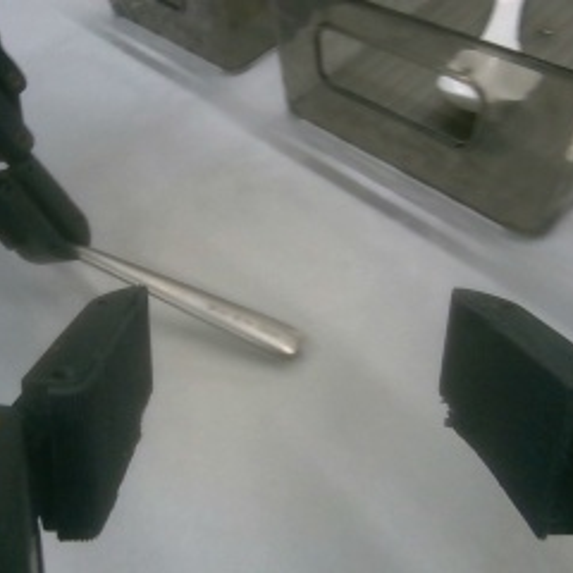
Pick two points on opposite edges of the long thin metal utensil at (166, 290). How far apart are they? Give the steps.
Real span ~ 10.0 cm
Opposite edges: (77, 252), (299, 347)
Apparent span = sqrt((299 - 77)**2 + (347 - 252)**2) = 241 px
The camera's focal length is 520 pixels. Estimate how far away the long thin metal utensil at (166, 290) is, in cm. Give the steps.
Depth = focal length * real span / apparent span = 520 * 10.0 / 241 = 21.6 cm
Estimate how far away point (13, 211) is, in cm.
19.3
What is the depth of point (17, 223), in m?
0.20
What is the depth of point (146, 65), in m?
0.34
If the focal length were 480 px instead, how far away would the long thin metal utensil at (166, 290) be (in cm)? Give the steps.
Depth = focal length * real span / apparent span = 480 * 10.0 / 241 = 19.9 cm
